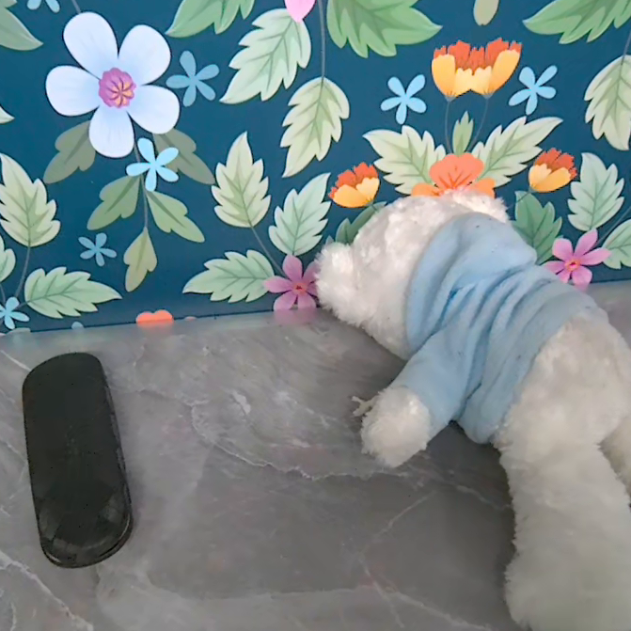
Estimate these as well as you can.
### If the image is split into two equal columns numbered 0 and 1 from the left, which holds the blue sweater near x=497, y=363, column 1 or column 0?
column 1

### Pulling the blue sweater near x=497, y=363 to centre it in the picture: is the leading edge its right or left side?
left

